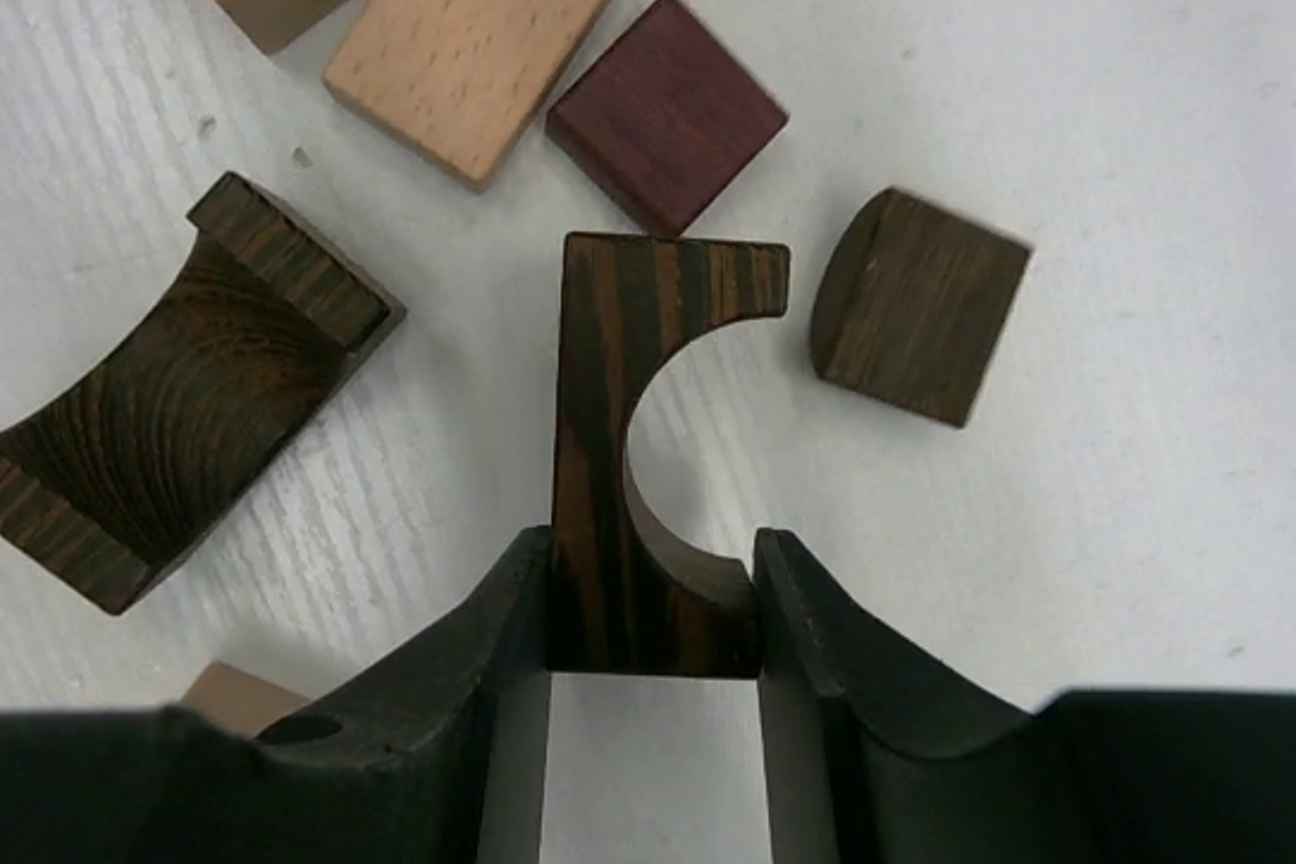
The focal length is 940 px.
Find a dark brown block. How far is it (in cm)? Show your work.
Location: (664, 118)
Endpoints: (599, 186), (731, 55)
Span in the image = √((731 − 599)² + (186 − 55)²) = 186 px
Real span ≈ 3.0 cm
Distance = focal length × real span / span in the image = 940 × 3.0 / 186 = 15.2 cm
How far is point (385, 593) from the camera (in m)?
0.164
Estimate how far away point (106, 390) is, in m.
0.141
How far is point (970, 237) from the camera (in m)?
0.160
